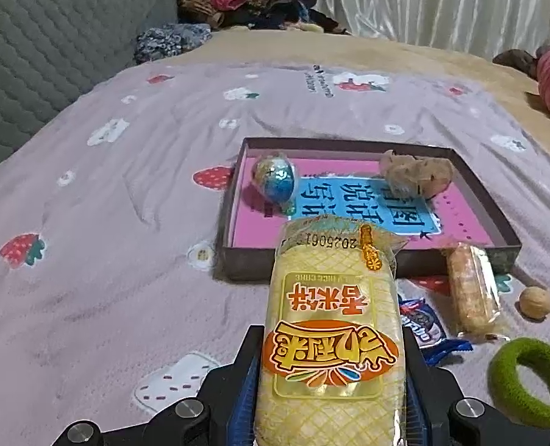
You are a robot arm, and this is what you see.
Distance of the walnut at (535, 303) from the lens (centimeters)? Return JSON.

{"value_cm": 27.9}

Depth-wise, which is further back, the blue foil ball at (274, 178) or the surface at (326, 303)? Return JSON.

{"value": "blue foil ball at (274, 178)"}

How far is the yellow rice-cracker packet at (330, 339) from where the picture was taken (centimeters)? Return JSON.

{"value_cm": 9.7}

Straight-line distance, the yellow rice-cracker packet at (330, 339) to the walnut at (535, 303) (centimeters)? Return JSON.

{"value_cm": 28.8}

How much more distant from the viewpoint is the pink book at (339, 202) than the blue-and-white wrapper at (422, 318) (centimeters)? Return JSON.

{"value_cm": 16.9}

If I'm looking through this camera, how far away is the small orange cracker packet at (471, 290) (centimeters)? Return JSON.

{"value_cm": 28.1}

